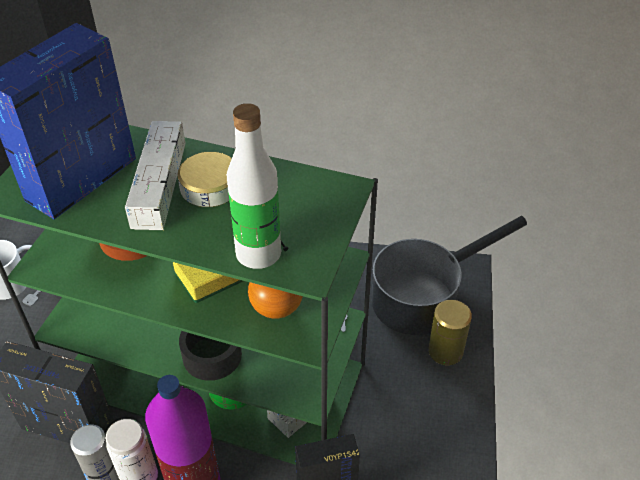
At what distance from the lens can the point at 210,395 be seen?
4.619 ft

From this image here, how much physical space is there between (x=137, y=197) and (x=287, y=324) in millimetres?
285

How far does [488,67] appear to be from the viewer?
357.1cm

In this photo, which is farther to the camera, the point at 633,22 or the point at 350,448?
the point at 633,22

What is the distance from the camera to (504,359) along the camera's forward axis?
2.495m

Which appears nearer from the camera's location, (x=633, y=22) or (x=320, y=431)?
(x=320, y=431)

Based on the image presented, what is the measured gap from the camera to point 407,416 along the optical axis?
1.407 meters

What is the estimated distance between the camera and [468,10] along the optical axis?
3900mm

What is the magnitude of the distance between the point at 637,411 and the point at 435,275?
1126 millimetres

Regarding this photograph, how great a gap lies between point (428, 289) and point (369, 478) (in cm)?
42.9

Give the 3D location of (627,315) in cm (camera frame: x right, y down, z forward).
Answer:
(101.9, 25.0, 261.3)

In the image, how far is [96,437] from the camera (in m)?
1.231

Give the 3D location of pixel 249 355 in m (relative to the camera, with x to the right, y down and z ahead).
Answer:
(-0.116, 0.191, 1.302)

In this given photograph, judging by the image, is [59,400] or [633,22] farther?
[633,22]

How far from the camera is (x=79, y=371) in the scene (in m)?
1.244

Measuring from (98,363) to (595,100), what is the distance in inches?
104.04

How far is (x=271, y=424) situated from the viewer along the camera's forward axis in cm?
138.9
